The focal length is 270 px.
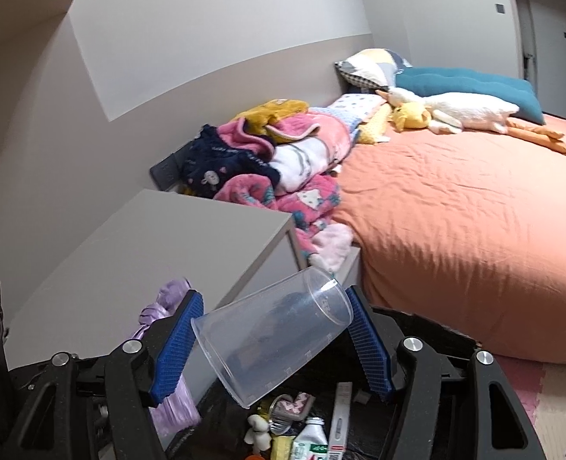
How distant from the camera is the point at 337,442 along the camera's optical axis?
33.3 centimetres

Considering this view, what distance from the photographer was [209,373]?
12.31 inches

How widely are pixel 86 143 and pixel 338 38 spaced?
5.543 ft

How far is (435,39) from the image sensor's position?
1683 mm

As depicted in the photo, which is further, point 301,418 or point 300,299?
point 301,418

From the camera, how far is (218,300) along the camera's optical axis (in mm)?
307

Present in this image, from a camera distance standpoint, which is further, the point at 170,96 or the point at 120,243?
the point at 170,96

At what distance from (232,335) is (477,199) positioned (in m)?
0.904

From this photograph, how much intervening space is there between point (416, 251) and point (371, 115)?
0.865 metres

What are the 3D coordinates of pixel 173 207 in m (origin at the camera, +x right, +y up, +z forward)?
(-0.229, 0.046, 0.521)

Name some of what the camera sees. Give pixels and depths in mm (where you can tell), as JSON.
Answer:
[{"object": "clear cup", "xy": [273, 346]}, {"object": "orange bed", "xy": [467, 238], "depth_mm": 614}, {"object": "grey counter", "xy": [152, 255], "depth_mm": 412}, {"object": "open black bin", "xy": [424, 449]}]

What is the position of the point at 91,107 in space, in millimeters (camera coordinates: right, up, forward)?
(-474, 305, 479)

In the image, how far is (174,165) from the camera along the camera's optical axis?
0.728 m

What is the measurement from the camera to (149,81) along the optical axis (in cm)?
59.1

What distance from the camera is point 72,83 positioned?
1.357ft

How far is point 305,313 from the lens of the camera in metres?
0.092

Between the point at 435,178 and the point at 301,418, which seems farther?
the point at 435,178

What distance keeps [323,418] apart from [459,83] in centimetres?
173.8
